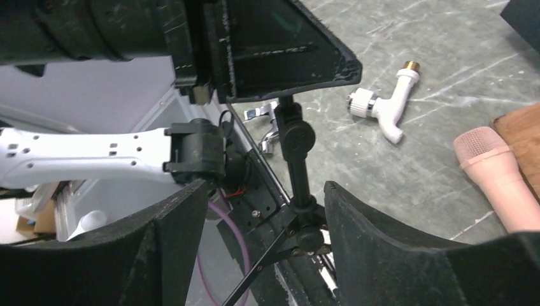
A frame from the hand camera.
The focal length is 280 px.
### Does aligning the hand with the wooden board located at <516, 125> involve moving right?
Yes

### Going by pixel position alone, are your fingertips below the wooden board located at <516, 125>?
Yes.

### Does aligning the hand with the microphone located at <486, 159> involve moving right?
Yes

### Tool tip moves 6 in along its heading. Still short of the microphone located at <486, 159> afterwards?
No

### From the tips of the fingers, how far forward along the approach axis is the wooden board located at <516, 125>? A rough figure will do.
The wooden board located at <516, 125>: 0.13 m.

